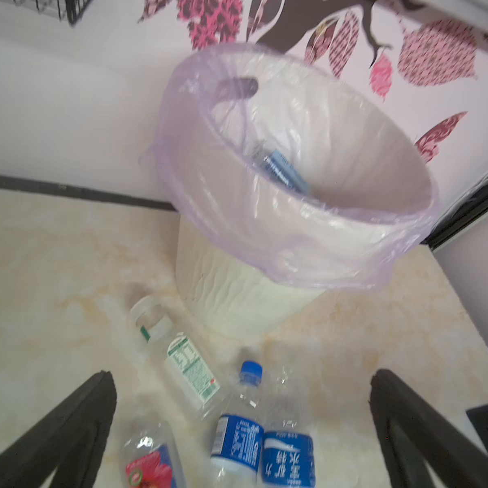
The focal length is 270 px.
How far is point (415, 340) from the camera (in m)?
0.54
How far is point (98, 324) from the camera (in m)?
0.38
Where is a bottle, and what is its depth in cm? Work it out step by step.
Location: (237, 444)
Edges: (217, 422), (262, 428)
Apparent span = sqrt((262 - 217)^2 + (428 - 422)^2) = 45 px
Real span: about 5.4 cm
Distance = focal length * real span / apparent span = 270 * 5.4 / 45 = 32.4 cm
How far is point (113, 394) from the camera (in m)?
0.10
